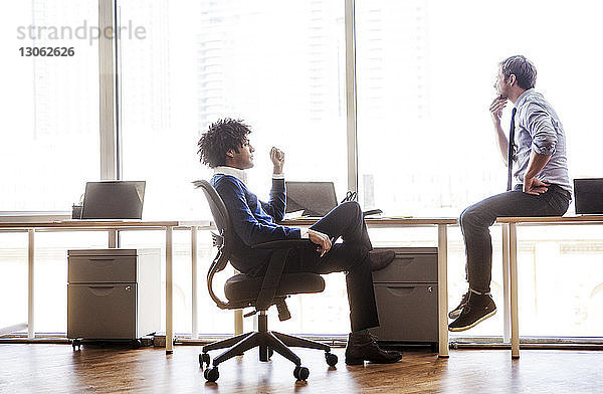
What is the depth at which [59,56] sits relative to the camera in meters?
5.04

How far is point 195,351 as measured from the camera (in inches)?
163

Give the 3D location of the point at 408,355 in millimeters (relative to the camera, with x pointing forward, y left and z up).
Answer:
(3936, -554, -820)

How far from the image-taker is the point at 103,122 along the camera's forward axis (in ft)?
16.3

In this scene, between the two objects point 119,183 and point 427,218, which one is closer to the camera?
point 427,218

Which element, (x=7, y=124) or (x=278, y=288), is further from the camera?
(x=7, y=124)

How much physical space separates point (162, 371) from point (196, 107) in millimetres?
1925

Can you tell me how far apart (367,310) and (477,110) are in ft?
5.43

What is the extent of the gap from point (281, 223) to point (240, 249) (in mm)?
598

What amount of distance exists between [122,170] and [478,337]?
2467 mm

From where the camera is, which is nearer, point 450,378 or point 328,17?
point 450,378

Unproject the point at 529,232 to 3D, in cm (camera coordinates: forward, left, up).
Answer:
(445, -133, -21)

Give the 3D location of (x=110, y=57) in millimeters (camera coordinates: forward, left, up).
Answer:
(4965, 1251, 909)

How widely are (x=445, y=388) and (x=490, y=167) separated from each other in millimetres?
1824

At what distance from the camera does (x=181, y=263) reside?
4777 millimetres

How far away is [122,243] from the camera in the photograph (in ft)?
16.1

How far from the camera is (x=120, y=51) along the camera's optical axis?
196 inches

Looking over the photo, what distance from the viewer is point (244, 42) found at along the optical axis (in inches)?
192

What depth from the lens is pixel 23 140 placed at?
505 cm

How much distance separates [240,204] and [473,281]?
50.7 inches

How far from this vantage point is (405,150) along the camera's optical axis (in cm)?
469
